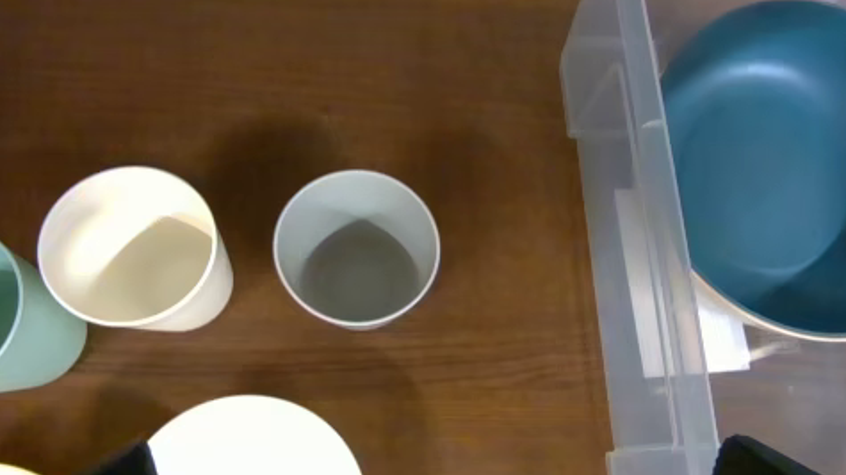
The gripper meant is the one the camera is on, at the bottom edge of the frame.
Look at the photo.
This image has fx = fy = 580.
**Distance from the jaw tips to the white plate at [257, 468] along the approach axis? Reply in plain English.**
Roughly 15.9 centimetres ahead of the tips.

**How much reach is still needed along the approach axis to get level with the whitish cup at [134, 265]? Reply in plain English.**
About 22.1 centimetres along the axis.

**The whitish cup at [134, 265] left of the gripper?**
Yes.

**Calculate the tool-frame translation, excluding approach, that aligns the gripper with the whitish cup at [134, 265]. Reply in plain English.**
It's 17.5 centimetres left and 7.1 centimetres down.

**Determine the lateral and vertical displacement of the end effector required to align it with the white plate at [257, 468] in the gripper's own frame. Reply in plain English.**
You'd move 10.0 centimetres left and 16.2 centimetres down.

